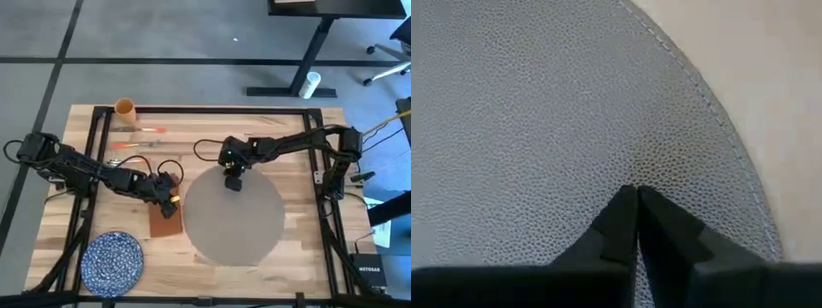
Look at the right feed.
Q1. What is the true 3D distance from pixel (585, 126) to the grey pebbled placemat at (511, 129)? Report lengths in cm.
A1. Just about 2.8 centimetres.

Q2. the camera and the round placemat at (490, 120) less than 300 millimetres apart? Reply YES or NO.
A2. YES

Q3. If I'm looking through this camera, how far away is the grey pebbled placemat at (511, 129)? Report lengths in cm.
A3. I'd say 11.7 centimetres.

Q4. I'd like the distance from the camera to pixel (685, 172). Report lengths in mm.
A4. 108 millimetres from the camera.

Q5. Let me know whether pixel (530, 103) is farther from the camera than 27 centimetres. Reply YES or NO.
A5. NO

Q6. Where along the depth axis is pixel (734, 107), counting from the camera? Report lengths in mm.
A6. 110 millimetres, roughly.

